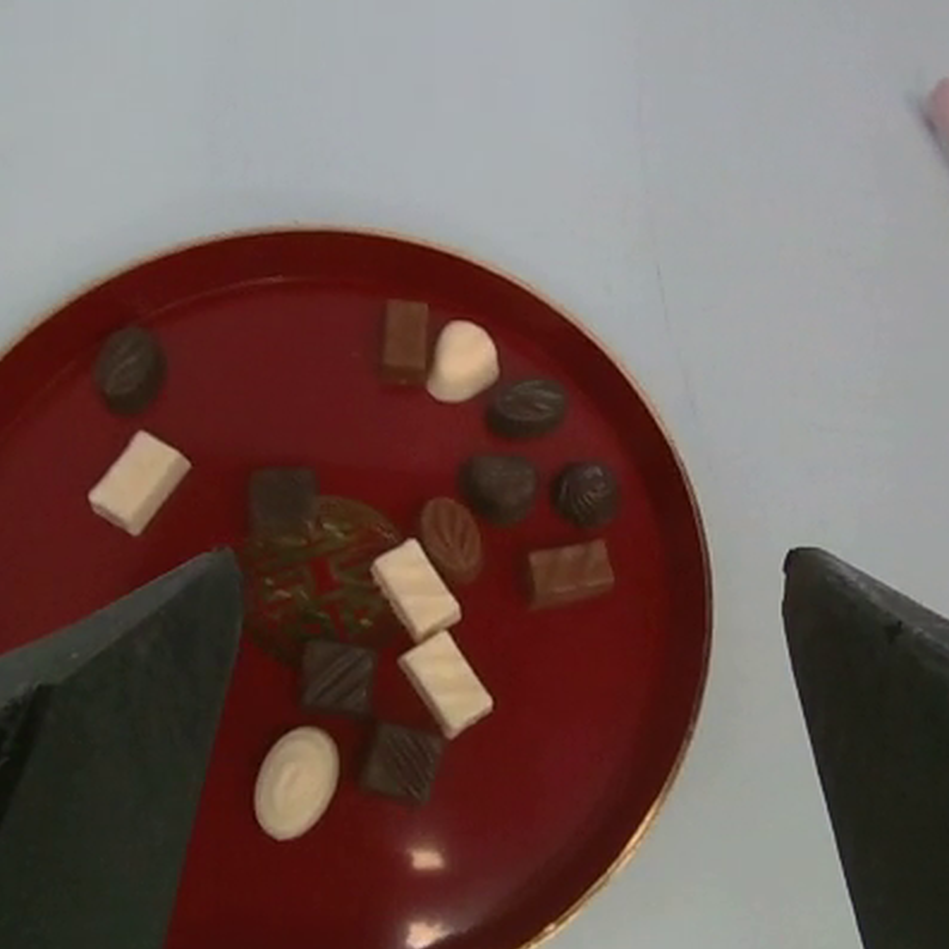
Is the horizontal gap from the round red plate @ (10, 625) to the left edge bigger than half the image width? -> no
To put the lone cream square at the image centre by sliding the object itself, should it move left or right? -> right
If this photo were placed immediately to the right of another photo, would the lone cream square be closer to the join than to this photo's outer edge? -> yes
